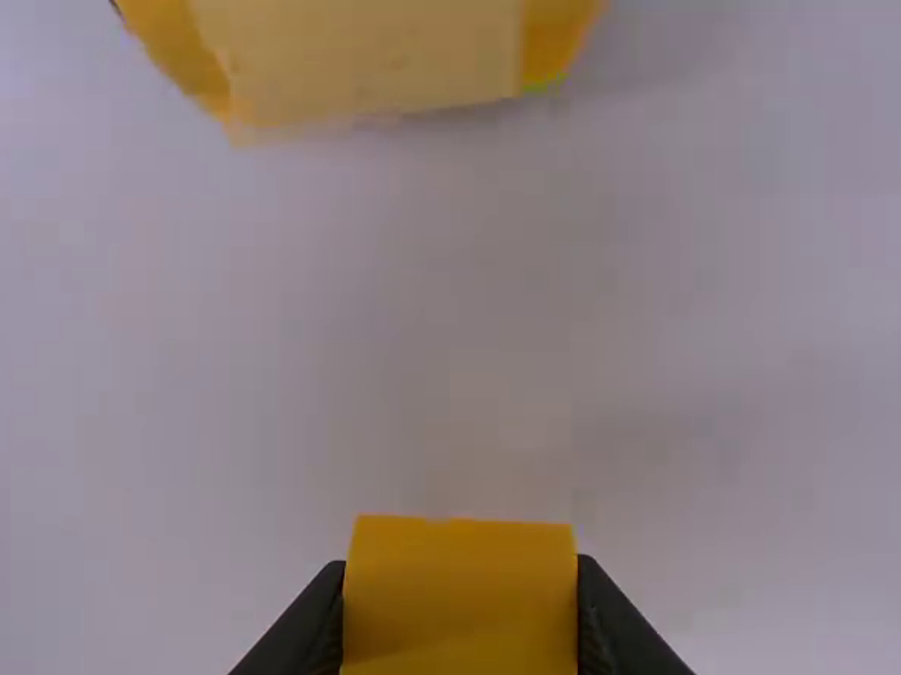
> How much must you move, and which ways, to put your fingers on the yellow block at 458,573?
0 mm right, 12 mm up and 9 mm back
